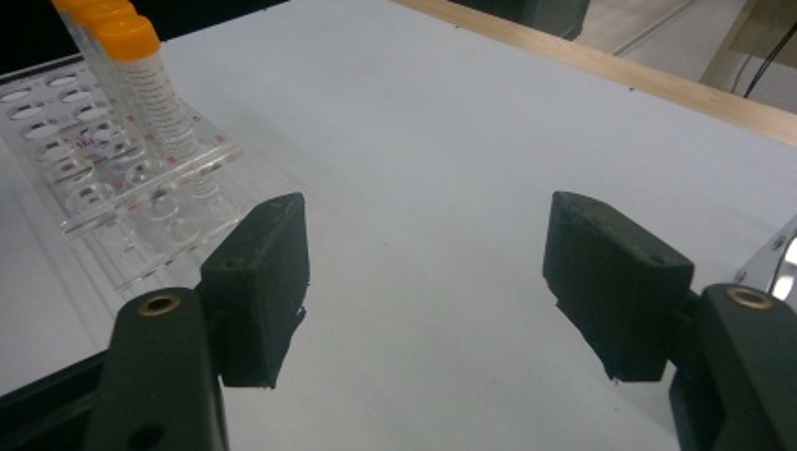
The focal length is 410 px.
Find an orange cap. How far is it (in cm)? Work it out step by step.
Location: (125, 34)
Endpoints: (103, 45), (154, 33)
Apparent size = √((154 − 103)² + (45 − 33)²) = 52 px
Real size ≈ 2.0 cm
Distance from the camera = focal length × real size / apparent size = 410 × 2.0 / 52 = 15.8 cm
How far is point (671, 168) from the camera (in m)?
0.291
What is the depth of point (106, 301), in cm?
21.7
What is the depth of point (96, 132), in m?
0.202
